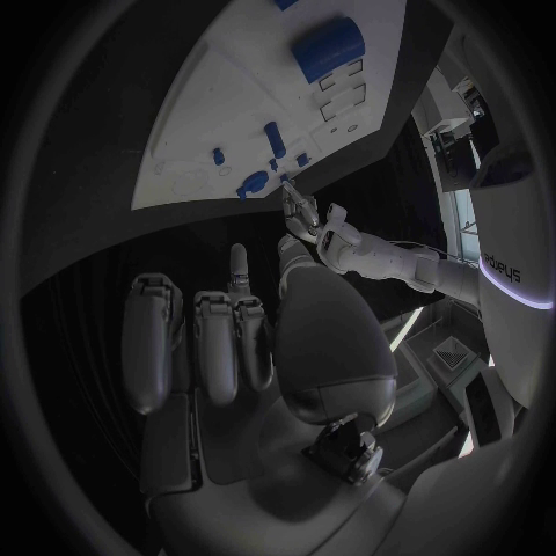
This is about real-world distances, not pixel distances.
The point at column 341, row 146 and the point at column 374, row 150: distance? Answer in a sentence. It's about 241 mm.
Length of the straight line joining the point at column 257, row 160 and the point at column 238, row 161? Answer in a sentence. The distance is about 59 mm.
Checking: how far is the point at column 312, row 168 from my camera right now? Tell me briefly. Estimated at 418 mm.
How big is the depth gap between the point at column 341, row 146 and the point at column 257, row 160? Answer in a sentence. The point at column 341, row 146 is farther by 60 mm.
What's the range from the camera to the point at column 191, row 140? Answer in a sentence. The depth is 128 mm.
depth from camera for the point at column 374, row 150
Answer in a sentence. I'd say 421 mm.
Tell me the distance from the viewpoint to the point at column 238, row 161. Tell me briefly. 216 mm.
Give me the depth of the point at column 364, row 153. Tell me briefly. Estimated at 427 mm.
